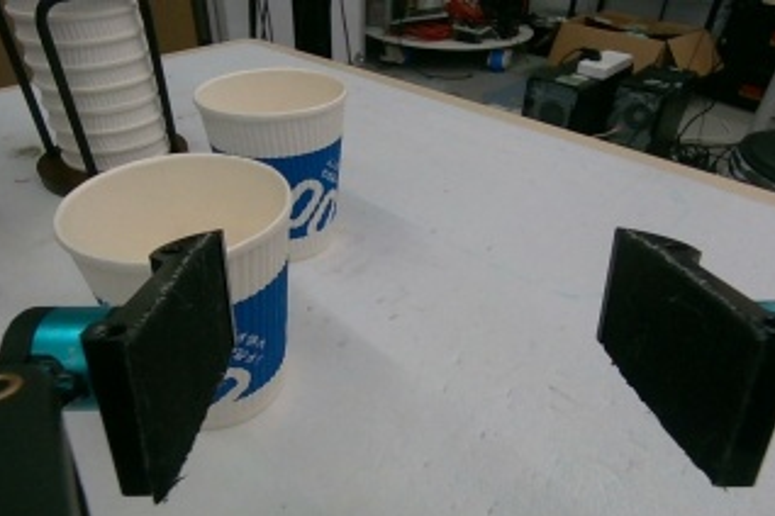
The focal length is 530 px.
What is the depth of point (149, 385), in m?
0.076
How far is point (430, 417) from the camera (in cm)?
22.4
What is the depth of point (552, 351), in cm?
25.6
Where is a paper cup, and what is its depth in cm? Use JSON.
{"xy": [179, 195], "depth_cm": 21.1}
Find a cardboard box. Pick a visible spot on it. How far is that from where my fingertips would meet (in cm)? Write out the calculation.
Where the fingertips would meet: at (417, 322), depth ≈ 11.2 cm
Cardboard box: at (661, 42), depth ≈ 219.1 cm
Forward = object depth - fingertip depth = 219.1 - 11.2 = 207.9 cm
Right of the fingertips ≈ 118.5 cm
Down from the fingertips ≈ -104.4 cm
Distance = sqrt(forward^2 + right^2 + down^2) = sqrt(207.9^2 + 118.5^2 + (-104.4)^2) = 261.1 cm
